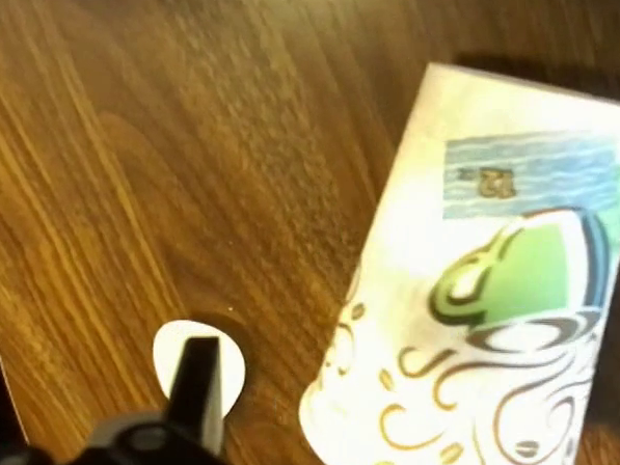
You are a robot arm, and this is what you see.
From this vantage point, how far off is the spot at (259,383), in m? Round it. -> About 0.30 meters
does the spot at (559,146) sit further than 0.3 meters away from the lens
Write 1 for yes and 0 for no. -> 0
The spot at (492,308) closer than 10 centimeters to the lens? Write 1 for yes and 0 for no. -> 0
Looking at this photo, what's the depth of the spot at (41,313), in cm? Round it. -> About 31 centimeters
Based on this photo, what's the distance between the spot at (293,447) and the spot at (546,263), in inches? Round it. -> About 6 inches
